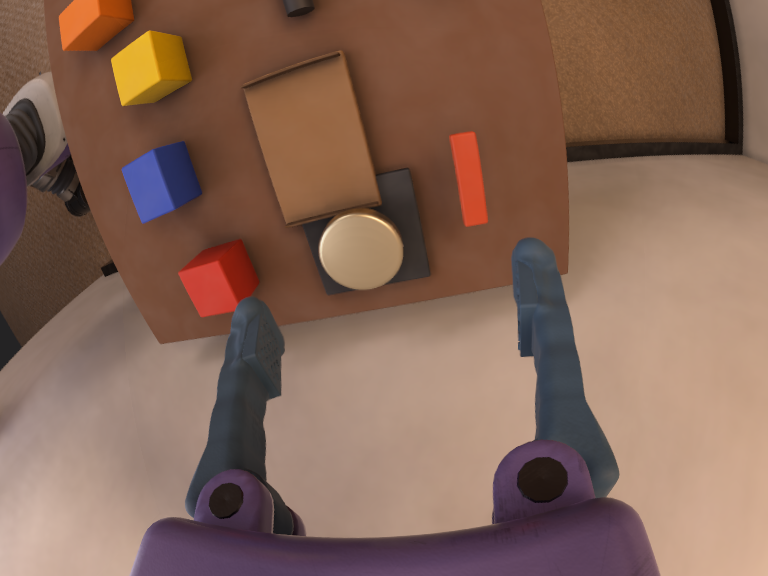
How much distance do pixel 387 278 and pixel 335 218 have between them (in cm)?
6.2

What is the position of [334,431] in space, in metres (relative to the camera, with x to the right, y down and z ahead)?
(-0.043, 0.125, 0.269)

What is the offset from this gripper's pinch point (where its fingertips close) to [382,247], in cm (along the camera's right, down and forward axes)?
(-0.3, -3.4, 11.3)

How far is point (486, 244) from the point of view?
0.289 meters

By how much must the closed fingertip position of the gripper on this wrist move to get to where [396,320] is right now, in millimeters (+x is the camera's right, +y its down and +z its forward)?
(13, 35, 257)

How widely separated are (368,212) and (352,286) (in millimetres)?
62

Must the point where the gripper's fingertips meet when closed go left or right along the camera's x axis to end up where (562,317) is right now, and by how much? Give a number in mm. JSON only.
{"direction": "right", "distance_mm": 48}

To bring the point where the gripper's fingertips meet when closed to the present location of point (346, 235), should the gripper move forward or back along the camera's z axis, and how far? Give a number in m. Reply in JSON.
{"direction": "forward", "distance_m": 0.109}

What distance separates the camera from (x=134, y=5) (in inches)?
6.62

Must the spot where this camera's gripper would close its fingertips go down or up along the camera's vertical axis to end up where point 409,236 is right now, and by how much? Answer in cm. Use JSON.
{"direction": "up", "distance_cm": 4.7}

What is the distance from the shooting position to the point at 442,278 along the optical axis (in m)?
0.308

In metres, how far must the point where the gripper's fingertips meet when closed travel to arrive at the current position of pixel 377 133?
0.167

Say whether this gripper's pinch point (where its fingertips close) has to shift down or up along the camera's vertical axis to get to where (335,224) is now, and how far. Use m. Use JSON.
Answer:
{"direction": "up", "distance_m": 0.050}

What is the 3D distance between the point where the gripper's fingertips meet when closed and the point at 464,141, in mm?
132

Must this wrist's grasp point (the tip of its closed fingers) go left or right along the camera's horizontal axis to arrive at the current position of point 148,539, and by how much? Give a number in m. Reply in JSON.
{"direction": "left", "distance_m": 0.045}

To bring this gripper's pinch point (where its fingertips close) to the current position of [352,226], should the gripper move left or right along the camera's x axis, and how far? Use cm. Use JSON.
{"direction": "left", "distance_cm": 2.5}

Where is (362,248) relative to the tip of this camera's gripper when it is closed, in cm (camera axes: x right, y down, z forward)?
(-1.8, -3.3, 11.3)

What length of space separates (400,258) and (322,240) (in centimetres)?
6.1

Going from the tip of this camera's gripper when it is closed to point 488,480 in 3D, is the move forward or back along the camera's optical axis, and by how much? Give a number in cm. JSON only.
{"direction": "forward", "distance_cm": 6.2}

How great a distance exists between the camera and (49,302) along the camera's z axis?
1.379 meters
